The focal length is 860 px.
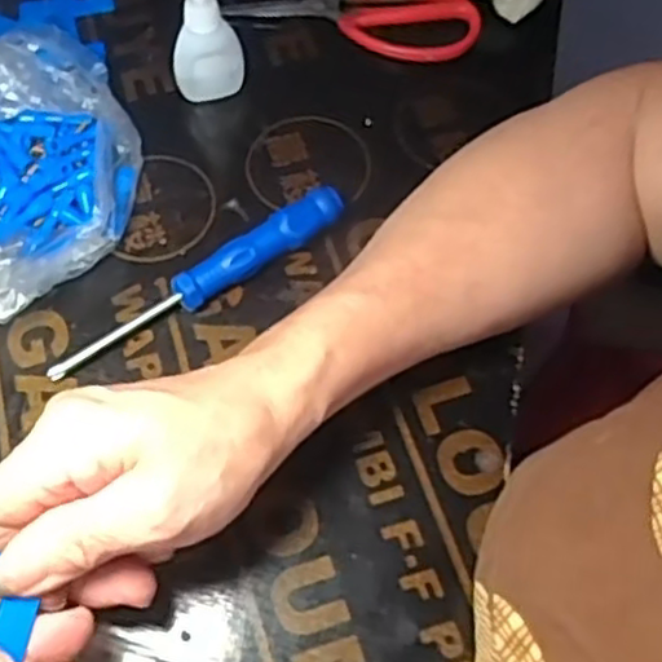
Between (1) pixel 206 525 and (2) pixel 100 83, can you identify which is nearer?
(1) pixel 206 525

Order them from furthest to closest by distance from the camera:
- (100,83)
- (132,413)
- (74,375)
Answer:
(100,83)
(74,375)
(132,413)

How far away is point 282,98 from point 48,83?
122 mm

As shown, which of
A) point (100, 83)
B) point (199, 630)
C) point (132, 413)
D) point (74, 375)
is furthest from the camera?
point (100, 83)

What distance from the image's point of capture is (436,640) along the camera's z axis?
0.342 meters

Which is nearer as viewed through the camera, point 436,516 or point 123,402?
point 123,402

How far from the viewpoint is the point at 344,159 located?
1.443 feet

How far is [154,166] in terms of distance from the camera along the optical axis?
43.4 cm

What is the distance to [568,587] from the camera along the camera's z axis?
283mm

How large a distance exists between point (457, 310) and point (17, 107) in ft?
0.802

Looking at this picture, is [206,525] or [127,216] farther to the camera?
[127,216]

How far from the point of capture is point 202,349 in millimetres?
393

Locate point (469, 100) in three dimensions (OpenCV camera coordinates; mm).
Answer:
(73, -125, 457)

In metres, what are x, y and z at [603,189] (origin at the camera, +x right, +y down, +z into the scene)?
(0.112, -0.060, 0.362)

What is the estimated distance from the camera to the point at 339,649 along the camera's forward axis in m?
0.339

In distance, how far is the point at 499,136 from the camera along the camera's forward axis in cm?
37.8

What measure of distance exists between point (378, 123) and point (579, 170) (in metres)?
0.127

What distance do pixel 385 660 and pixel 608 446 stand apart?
11.6 cm

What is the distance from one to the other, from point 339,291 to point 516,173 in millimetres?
93

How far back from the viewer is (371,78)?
0.465m

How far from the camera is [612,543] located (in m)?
0.281

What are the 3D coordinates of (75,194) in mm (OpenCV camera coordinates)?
(-126, -68, 412)

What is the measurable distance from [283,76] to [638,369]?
488 mm
